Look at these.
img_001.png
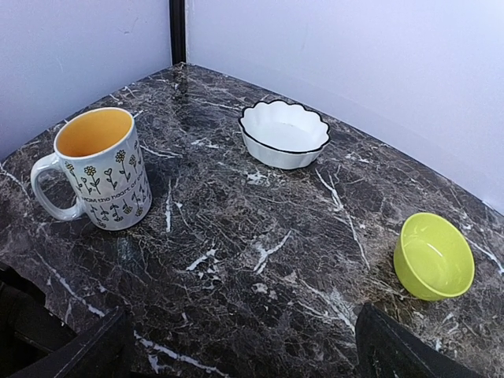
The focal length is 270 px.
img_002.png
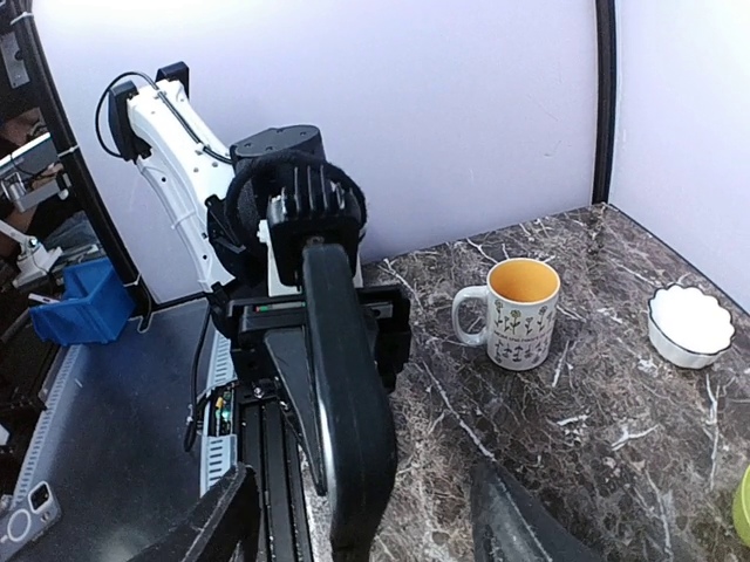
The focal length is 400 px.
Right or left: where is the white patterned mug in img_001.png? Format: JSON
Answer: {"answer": "left"}
